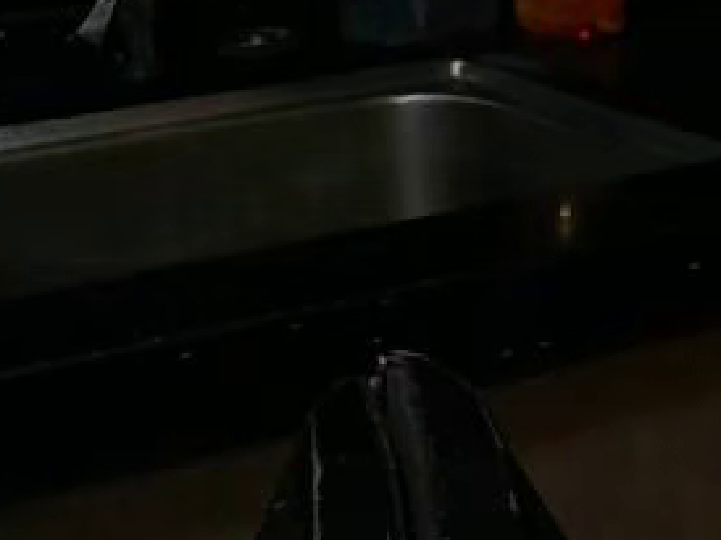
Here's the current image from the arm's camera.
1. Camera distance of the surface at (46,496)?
40.2 centimetres.
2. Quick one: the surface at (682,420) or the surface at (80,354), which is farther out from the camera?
The surface at (682,420).
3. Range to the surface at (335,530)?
7.8 centimetres.
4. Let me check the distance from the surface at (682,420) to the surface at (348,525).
47.0 centimetres.
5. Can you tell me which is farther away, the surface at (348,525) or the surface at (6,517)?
The surface at (6,517).
